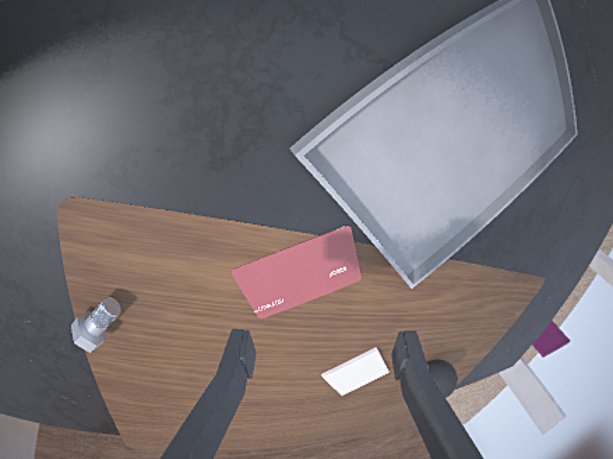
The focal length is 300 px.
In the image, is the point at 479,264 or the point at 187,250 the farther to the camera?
the point at 479,264

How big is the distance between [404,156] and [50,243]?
23.8cm

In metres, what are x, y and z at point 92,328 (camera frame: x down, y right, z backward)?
(0.065, -0.151, -0.162)

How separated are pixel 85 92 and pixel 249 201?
0.115 metres

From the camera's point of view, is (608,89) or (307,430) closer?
(608,89)

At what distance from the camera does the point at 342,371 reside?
0.288 metres

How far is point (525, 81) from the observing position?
164 mm

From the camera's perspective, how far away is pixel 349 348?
0.274m

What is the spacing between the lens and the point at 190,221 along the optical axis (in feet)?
0.548

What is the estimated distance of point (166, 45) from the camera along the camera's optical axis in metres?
0.115

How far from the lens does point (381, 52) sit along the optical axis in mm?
142

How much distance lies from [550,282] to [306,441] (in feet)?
1.576

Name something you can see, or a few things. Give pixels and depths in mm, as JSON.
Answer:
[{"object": "tile", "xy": [356, 371], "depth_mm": 296}, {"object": "ball", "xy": [443, 375], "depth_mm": 303}, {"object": "bolt", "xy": [95, 324], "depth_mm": 161}, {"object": "tray", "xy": [448, 133], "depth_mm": 175}, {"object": "card", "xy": [299, 272], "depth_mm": 206}]

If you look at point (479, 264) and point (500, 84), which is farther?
point (479, 264)

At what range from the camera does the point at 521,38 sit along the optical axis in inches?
5.67

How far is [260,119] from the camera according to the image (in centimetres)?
14.8

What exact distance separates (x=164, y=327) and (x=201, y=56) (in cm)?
18.7

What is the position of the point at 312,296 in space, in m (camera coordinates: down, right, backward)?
(0.051, 0.004, -0.222)
